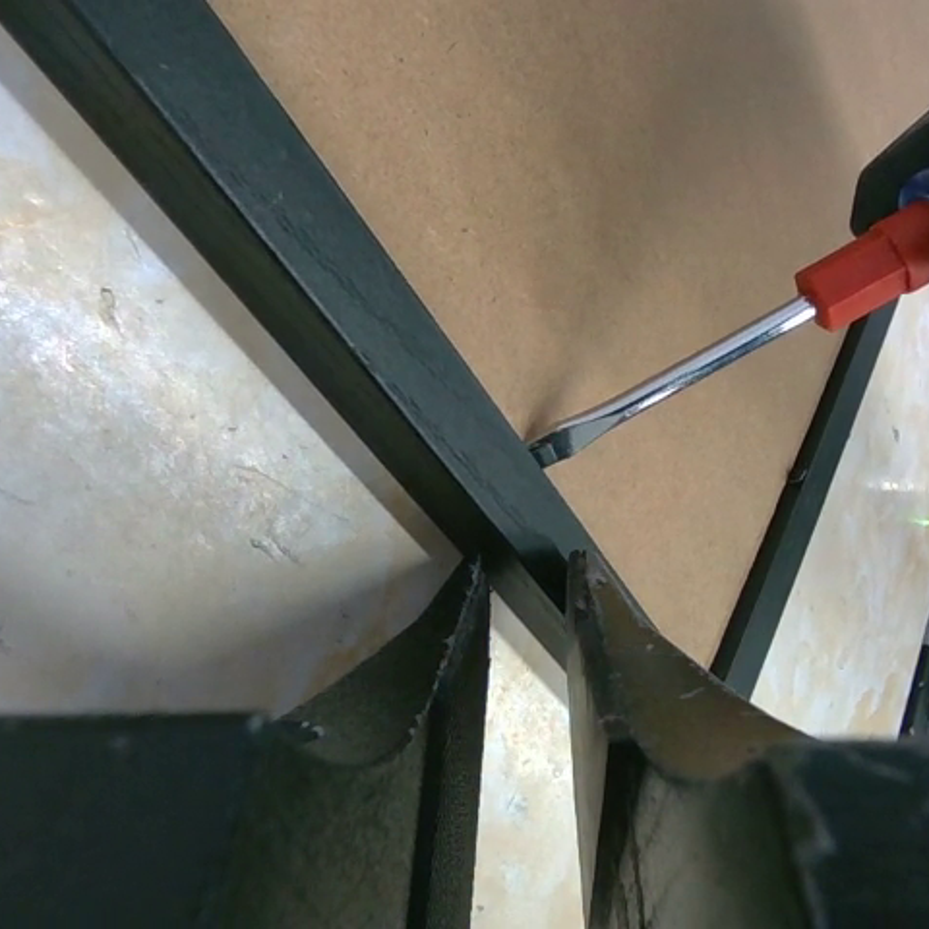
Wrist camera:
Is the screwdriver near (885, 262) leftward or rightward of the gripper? right
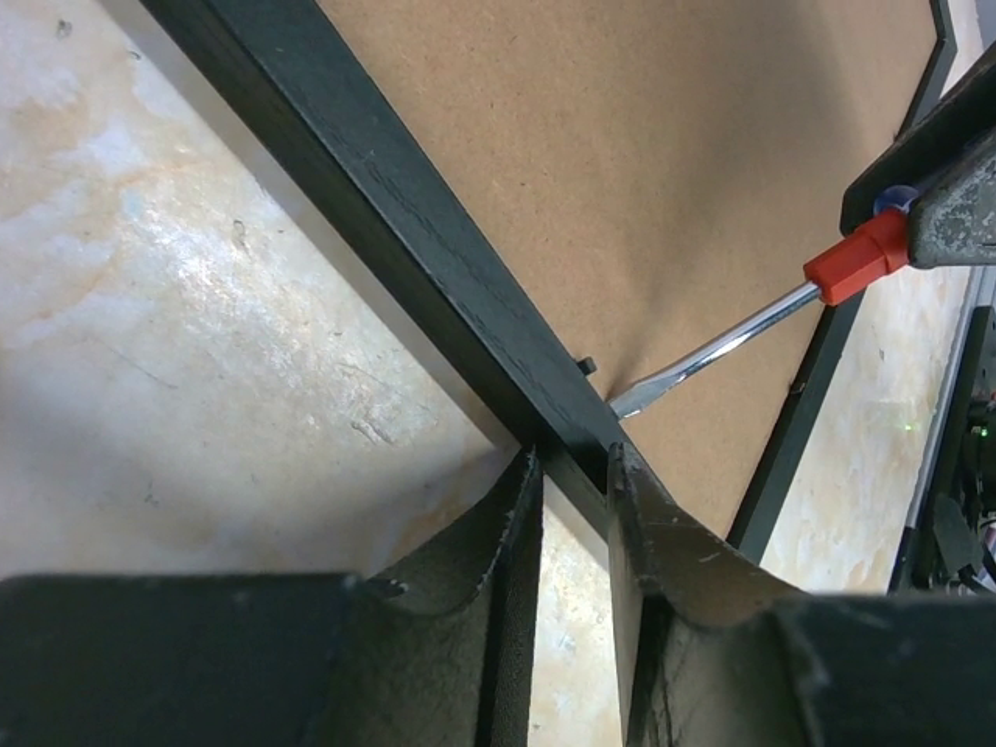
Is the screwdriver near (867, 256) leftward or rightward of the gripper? right
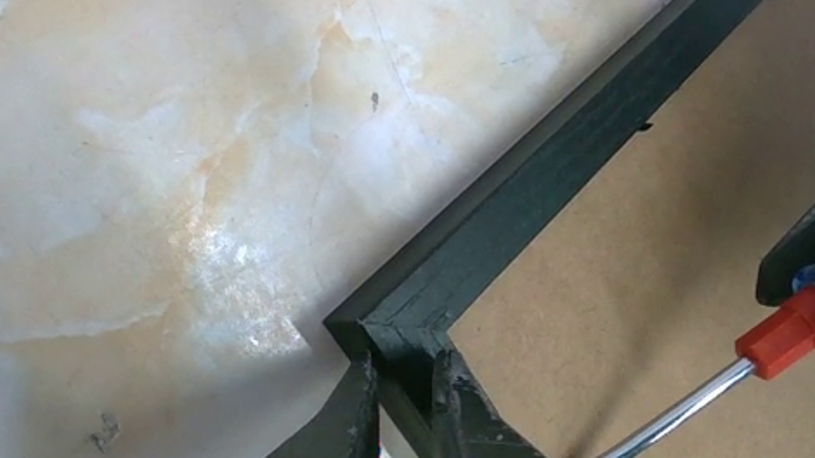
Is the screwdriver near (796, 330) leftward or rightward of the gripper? right
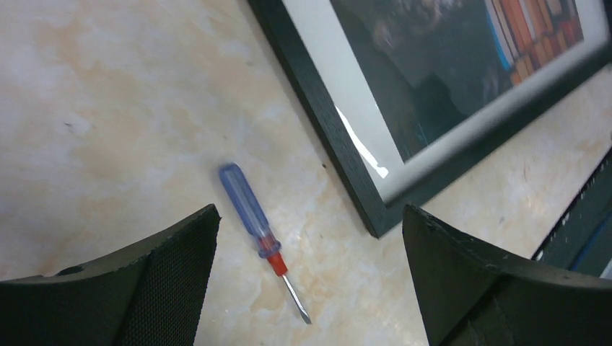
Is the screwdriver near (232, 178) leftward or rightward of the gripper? left
